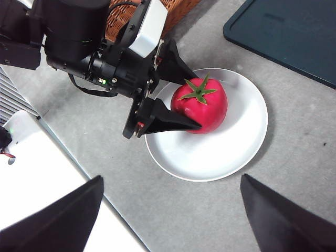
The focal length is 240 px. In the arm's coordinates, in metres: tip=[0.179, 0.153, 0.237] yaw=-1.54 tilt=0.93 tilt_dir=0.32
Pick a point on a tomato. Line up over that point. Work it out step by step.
Tomato: at (200, 105)
Where the gripper would land: (232, 227)
Gap right in the image: about -0.013 m
Gap up in the image: about 0.135 m
Image right, in the arm's axes = (cos(yaw), sin(yaw)) = (cos(-1.54), sin(-1.54)) = (0.031, -1.000)
Image up, in the arm's axes = (-sin(yaw), cos(yaw)) = (1.000, 0.031)
Move = gap right * image right + gap up * image up = -0.013 * (0.031, -1.000) + 0.135 * (1.000, 0.031) = (0.135, 0.017) m
New position = tip + move = (0.179, 0.153) + (0.135, 0.017) = (0.314, 0.170) m
Length of the move = sqrt(0.135^2 + 0.017^2) = 0.136 m
Lined up before the move (within 0.02 m)? 0.136 >= 0.02, so no
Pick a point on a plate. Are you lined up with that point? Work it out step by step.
Plate: at (231, 147)
Where the gripper would land: (232, 227)
Gap right in the image: about 0.012 m
Gap up in the image: about 0.102 m
Image right, in the arm's axes = (cos(yaw), sin(yaw)) = (cos(-1.54), sin(-1.54)) = (0.031, -1.000)
Image up, in the arm's axes = (-sin(yaw), cos(yaw)) = (1.000, 0.031)
Move = gap right * image right + gap up * image up = 0.012 * (0.031, -1.000) + 0.102 * (1.000, 0.031) = (0.102, -0.009) m
New position = tip + move = (0.179, 0.153) + (0.102, -0.009) = (0.281, 0.144) m
Length of the move = sqrt(0.102^2 + (-0.009)^2) = 0.102 m
Lined up (within 0.02 m)? 0.102 >= 0.02, so no
